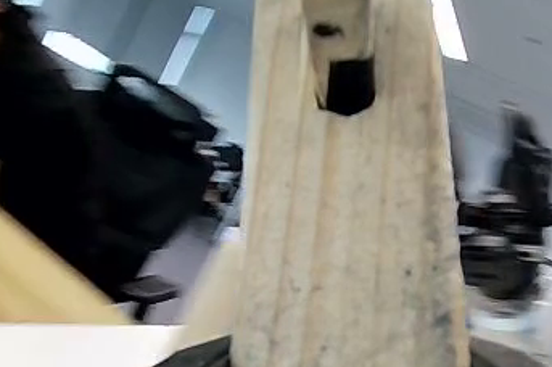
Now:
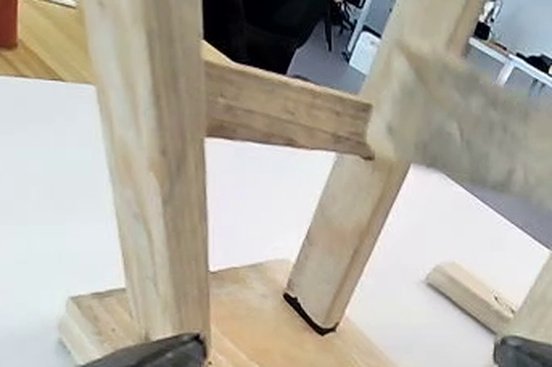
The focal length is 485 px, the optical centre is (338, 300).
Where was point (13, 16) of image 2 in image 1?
out of view
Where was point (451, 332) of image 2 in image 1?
out of view
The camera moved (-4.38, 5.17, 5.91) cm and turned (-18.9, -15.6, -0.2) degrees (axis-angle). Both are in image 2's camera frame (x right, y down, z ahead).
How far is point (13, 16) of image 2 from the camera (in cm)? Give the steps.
Same point in image 1: out of view, so can't triangulate
Estimated depth ≈ 45.2 cm
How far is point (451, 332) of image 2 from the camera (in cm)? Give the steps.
Same point in image 1: out of view, so can't triangulate
Estimated depth ≈ 39.2 cm
